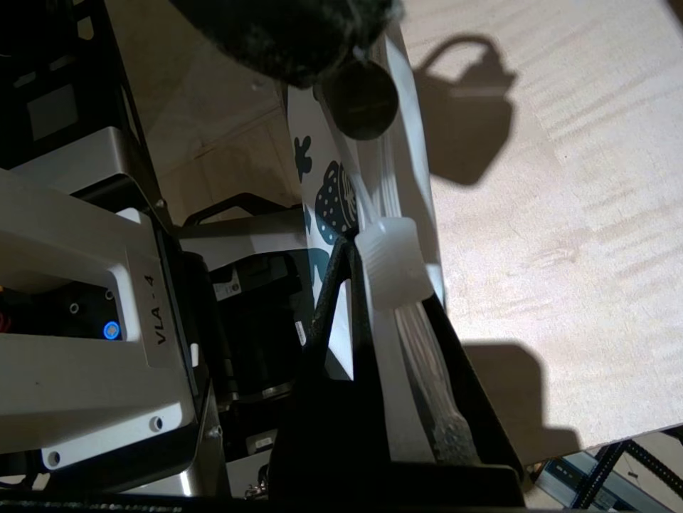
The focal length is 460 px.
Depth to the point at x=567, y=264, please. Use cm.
22.3 cm

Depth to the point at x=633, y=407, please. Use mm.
205 mm

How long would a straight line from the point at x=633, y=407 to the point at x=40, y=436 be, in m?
0.356 m

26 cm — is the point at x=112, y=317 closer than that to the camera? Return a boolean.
False

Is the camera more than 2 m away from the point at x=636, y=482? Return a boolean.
False

